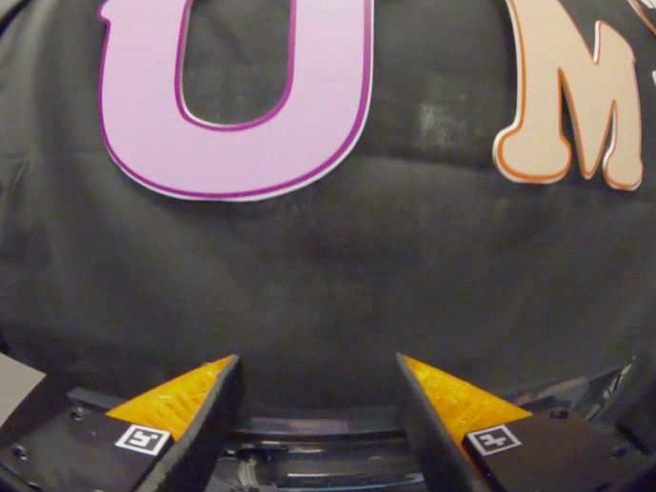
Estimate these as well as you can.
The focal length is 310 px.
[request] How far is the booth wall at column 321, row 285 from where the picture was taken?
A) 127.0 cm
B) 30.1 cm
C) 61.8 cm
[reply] B) 30.1 cm
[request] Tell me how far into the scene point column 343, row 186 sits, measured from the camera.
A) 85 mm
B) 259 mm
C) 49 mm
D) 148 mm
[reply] B) 259 mm
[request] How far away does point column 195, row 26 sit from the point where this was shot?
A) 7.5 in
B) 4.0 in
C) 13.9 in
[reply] A) 7.5 in
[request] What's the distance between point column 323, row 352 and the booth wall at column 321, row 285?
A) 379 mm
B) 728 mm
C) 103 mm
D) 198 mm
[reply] C) 103 mm
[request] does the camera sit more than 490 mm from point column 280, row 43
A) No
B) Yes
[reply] A) No
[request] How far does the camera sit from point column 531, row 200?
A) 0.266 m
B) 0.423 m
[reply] A) 0.266 m
